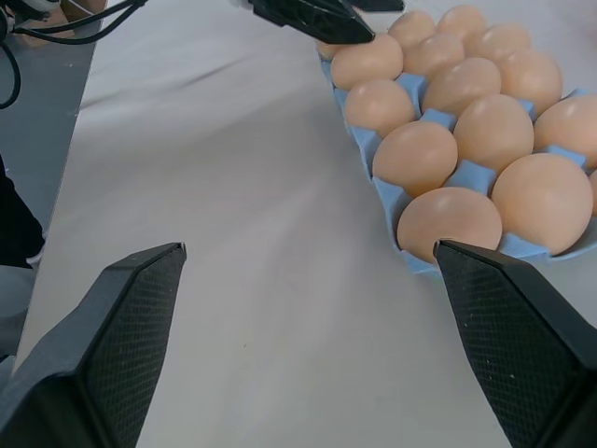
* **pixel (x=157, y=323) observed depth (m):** 0.080
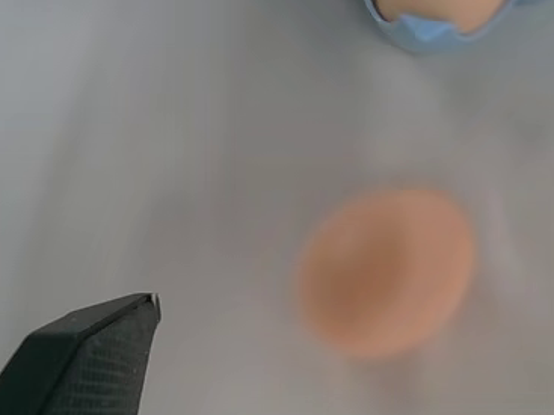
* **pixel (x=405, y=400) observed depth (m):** 0.143
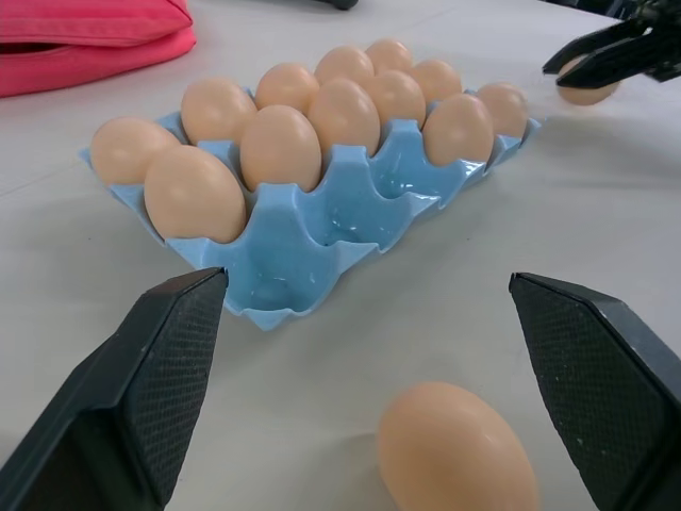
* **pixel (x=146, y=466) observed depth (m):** 0.062
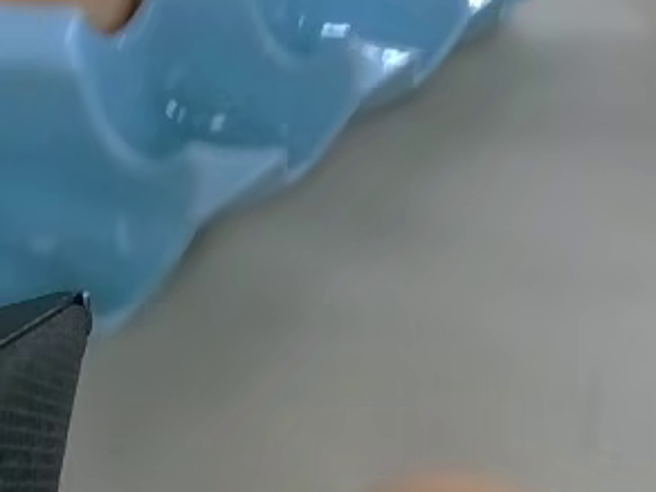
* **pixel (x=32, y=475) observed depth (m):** 0.083
